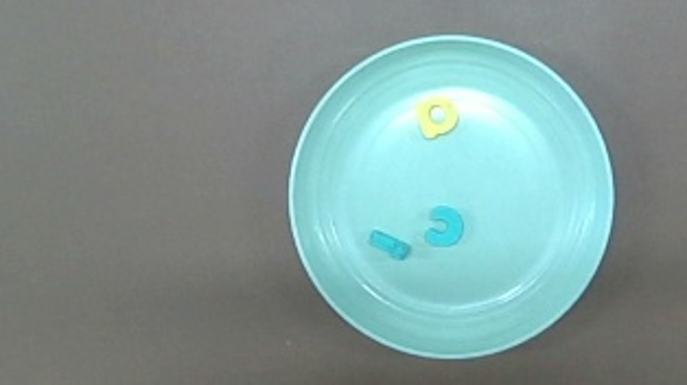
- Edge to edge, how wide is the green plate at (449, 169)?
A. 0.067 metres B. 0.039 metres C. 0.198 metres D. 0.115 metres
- C.
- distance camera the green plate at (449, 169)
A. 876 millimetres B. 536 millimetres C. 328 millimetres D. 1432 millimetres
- B.
